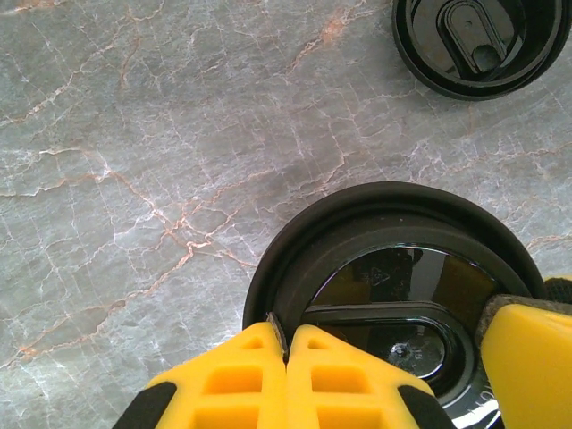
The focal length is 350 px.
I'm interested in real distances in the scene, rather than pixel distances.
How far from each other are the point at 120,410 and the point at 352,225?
8.53 inches

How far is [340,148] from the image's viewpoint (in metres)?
0.209

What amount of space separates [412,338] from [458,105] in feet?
0.531

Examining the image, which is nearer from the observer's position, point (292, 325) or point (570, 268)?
point (292, 325)

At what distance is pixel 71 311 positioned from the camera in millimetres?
217

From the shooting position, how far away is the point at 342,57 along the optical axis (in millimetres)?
203

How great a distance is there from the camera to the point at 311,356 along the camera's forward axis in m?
0.074

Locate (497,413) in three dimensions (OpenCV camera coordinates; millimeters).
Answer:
(63, 57, 101)

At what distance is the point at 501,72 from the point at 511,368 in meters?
0.172

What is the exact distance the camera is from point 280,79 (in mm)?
204

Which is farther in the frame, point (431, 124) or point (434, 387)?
point (431, 124)

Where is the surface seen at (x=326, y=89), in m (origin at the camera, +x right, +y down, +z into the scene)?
(0.026, -0.073, 0.205)

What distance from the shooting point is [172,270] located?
21.5 cm

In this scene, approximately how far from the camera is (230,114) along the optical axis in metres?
0.206

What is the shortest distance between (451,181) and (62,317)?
0.835 ft

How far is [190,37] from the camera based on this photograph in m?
0.201

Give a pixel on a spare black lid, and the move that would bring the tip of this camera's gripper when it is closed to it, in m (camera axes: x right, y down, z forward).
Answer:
(483,36), offset (0.112, -0.135, 0.102)

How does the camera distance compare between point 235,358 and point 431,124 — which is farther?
point 431,124
